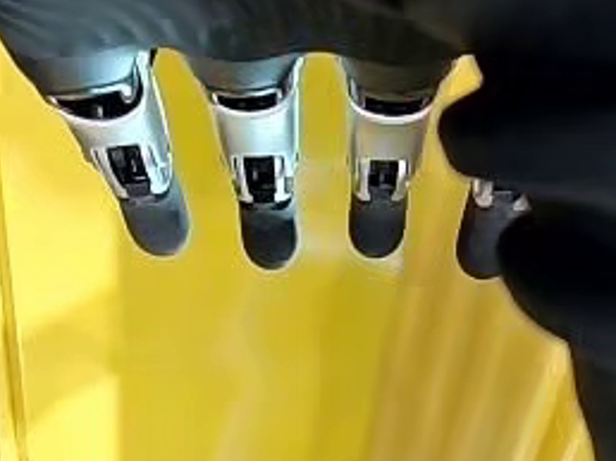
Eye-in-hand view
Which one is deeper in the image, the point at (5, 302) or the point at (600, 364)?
In this photo, of the point at (600, 364) and the point at (5, 302), the more distant one is the point at (5, 302).
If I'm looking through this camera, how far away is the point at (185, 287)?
The z-distance from the camera to the point at (185, 287) is 62.1 centimetres.
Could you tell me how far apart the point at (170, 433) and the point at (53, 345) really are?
The distance separating the point at (170, 433) and the point at (53, 345) is roughly 14.7 centimetres.
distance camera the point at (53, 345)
In camera coordinates, the point at (53, 345) has a depth of 55.9 centimetres.
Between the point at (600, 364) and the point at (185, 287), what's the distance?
The point at (600, 364) and the point at (185, 287) sit about 56.9 centimetres from each other.
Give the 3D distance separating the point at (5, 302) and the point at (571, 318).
The real-world distance between the point at (5, 302) and the point at (571, 318) is approximately 52.7 centimetres.
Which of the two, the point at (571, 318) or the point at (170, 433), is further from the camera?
Seen from the camera, of the point at (571, 318) and the point at (170, 433) the further one is the point at (170, 433).
